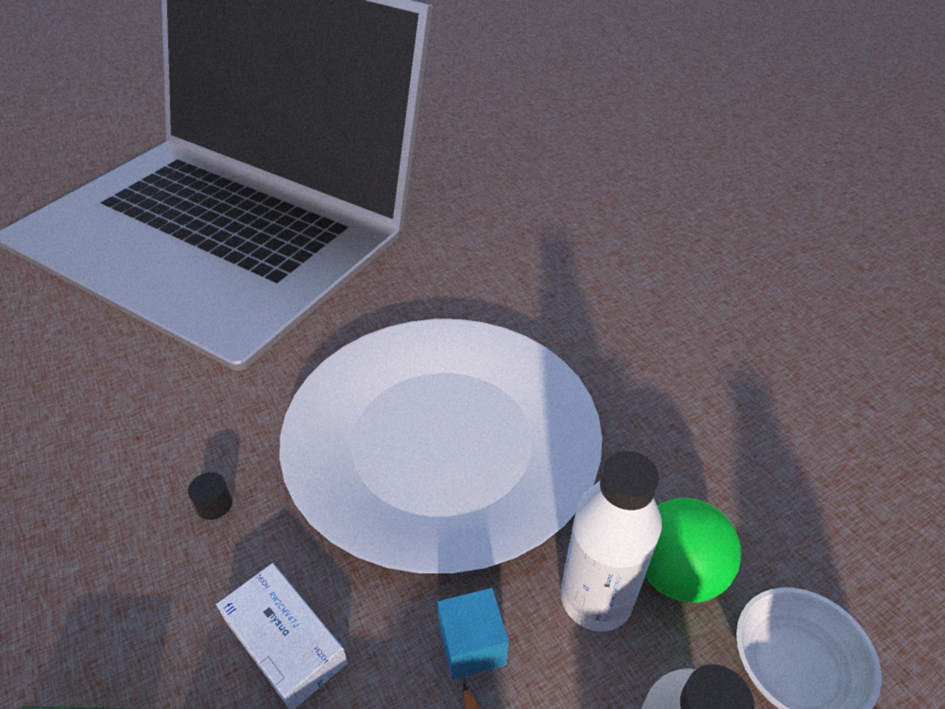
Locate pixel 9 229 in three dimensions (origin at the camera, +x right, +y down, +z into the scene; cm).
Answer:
(-49.3, -13.3, 75.9)

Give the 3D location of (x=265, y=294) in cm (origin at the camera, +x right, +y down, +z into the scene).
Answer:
(-20.0, -5.8, 68.7)

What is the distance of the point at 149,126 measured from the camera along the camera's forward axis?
94.6 centimetres

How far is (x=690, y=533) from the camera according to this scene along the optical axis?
0.445 m

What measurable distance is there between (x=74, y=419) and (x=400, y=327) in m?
0.282

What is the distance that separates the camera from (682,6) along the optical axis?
4.150ft

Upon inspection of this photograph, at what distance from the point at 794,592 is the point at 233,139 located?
738mm

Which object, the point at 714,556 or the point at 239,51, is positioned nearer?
the point at 714,556

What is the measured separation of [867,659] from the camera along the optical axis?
0.434 meters

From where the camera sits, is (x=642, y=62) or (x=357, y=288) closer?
(x=357, y=288)

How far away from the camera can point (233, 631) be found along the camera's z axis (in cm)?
45.9

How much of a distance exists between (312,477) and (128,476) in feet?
0.482

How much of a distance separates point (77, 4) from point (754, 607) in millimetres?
1420

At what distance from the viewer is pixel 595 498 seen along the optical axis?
400 millimetres

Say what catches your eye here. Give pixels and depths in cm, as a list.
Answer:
- laptop [250, 172]: 84.1 cm
- bottle [612, 543]: 39.6 cm

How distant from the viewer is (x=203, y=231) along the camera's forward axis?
29.81 inches

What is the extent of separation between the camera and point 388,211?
2.493 ft
